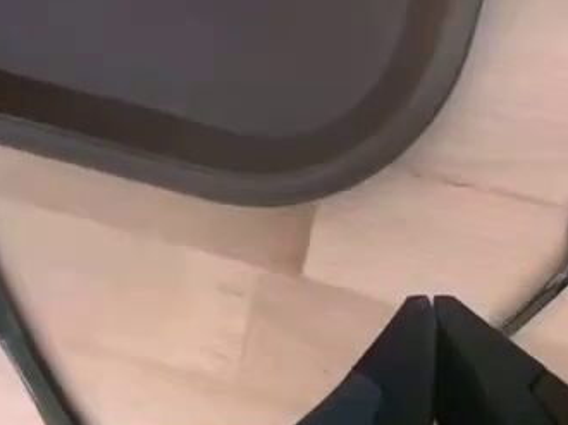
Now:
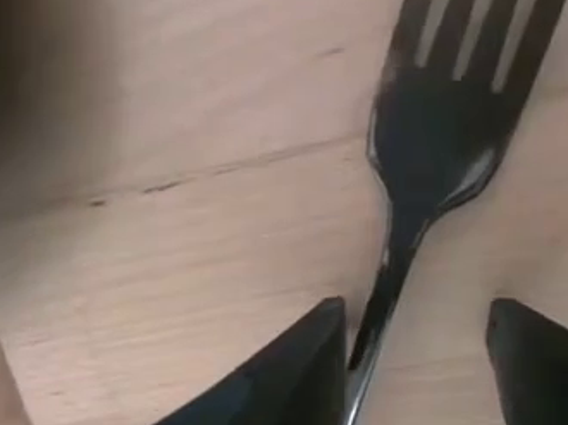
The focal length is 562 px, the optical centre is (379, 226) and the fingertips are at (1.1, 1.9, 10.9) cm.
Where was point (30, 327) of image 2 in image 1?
[339, 223]
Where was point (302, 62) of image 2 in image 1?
[562, 160]
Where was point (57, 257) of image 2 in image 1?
[379, 194]
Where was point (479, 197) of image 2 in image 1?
out of view
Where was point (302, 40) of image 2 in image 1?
out of view
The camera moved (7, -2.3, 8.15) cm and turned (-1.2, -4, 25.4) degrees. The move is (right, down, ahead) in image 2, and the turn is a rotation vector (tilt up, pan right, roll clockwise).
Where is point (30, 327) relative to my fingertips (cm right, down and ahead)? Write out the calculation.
In image 1: (339, 223)
Lens distortion: small
With the camera's turn undone = (339, 223) rotated by (1.2, 4, -25.4) degrees = (377, 220)
Parallax in x = 377 - 30 = 347 px
Pixels from centre = 377 - 379 = -2 px
Depth = (focal length · move right - pixels from centre · move ahead) / parallax = (562 · 7 - (-2) · 8.15) / 347 = (3934 - (-16.3)) / 347 = 3950.3 / 347 = 11.4 cm
Right of the camera = (x - centre x) · depth / focal length = (30 - 379) · 11.4 / 562 = -7.1 cm
Down from the camera = (y - centre y) · depth / focal length = (327 - 226) · 11.4 / 562 = 2.0 cm
From the fingertips = (right, down, depth) - fingertips = (-7.1, 2.0, 11.4) - (1.1, 1.9, 10.9) = (-8.2, 0.1, 0.5) cm
Between the fingers? no
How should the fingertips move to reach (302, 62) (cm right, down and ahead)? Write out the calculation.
In image 1: (562, 160)
Lens distortion: small
With the camera's turn undone = (562, 160) rotated by (1.2, 4, -25.4) degrees = (556, 64)
Parallax in x = 556 - 302 = 254 px
Pixels from centre = 556 - 379 = 177 px
Depth = (focal length · move right - pixels from centre · move ahead) / parallax = (562 · 7 - 177 · 8.15) / 254 = (3934 - 1442.55) / 254 = 2491.45 / 254 = 9.8 cm
Right of the camera = (x - centre x) · depth / focal length = (302 - 379) · 9.8 / 562 = -1.3 cm
Down from the camera = (y - centre y) · depth / focal length = (62 - 226) · 9.8 / 562 = -2.9 cm
From the fingertips = (right, down, depth) - fingertips = (-1.3, -2.9, 9.8) - (1.1, 1.9, 10.9) = (-2.4, -4.8, -1.1) cm
Between the fingers? no
